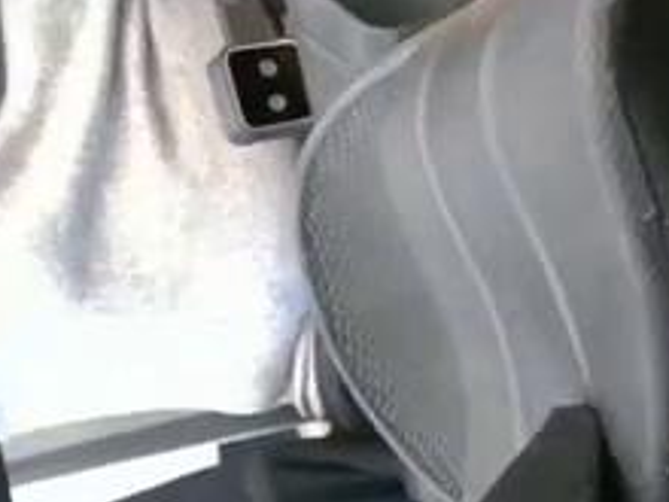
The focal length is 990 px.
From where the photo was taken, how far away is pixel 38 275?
2.019 feet

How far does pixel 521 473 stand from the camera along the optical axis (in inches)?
3.26

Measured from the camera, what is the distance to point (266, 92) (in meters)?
0.529

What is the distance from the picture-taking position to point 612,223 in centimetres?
9.0

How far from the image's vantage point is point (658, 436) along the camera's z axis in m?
0.084
